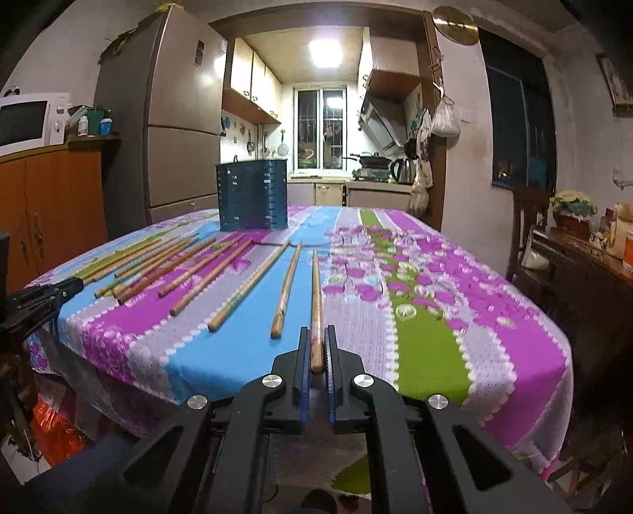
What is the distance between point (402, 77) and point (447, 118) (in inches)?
24.17

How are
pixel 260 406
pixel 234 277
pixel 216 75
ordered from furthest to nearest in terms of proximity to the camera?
pixel 216 75 → pixel 234 277 → pixel 260 406

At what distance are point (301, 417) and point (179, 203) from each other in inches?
43.82

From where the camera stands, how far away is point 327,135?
10.425 feet

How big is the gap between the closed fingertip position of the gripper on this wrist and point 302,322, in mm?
43

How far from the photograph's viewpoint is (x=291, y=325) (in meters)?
0.167

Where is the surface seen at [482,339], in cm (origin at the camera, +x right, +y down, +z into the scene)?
(11.8, 4.9, 13.7)

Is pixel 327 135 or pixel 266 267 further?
pixel 327 135

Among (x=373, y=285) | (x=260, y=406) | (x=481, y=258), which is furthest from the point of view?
(x=481, y=258)

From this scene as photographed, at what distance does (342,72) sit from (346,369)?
3.500 m

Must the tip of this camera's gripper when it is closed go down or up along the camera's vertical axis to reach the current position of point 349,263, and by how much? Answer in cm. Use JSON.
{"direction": "up", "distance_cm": 4.3}

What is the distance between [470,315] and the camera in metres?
0.166

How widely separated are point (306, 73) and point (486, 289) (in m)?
3.456

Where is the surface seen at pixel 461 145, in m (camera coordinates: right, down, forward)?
(0.855, -0.727, 1.107)

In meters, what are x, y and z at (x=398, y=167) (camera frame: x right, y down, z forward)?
(0.610, -0.752, 1.612)

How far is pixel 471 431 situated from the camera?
0.157ft

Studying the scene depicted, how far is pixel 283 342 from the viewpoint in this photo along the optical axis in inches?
5.87

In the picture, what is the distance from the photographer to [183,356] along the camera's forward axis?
128 millimetres

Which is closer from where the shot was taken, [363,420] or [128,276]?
[363,420]

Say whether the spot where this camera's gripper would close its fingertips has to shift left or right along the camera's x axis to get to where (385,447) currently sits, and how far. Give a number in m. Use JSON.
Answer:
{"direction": "right", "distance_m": 0.017}

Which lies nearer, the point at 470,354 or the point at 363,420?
the point at 363,420

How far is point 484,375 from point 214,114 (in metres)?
1.461

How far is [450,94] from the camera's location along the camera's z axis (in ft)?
3.256

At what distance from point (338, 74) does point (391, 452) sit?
141.27 inches

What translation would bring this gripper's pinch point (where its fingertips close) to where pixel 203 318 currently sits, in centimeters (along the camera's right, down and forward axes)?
(-8.7, 0.2, 4.3)

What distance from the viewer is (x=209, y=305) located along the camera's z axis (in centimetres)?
19.1

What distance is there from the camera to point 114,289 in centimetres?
21.0
